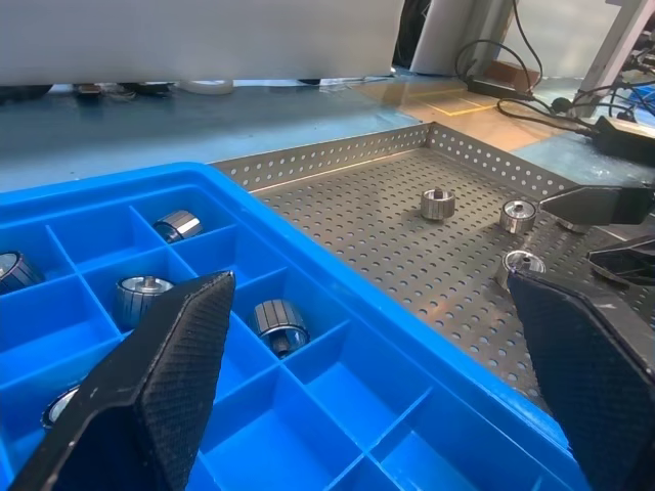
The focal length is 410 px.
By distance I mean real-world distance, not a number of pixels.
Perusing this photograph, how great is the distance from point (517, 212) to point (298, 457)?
1.125ft

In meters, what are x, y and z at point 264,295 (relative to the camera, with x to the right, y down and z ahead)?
(-0.040, 0.031, 0.251)

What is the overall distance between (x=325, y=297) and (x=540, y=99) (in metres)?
1.031

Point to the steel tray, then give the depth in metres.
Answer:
(408, 234), 0.389 metres

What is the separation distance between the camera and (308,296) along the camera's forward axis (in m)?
0.248

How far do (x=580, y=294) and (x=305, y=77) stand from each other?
775 millimetres

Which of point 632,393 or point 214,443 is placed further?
point 214,443

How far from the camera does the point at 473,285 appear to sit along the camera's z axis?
33.7 cm

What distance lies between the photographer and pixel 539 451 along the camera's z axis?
16.6cm

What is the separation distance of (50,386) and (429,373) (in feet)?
0.573

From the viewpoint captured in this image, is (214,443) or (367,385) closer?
(214,443)

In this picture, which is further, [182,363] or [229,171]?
[229,171]

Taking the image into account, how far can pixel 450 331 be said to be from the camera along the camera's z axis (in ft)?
0.933

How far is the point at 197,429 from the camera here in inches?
2.99

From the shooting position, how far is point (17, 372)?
202mm

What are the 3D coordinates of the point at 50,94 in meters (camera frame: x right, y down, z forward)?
(-0.377, -0.204, 0.534)

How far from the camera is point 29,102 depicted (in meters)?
0.500

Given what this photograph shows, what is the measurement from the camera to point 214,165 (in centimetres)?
37.0
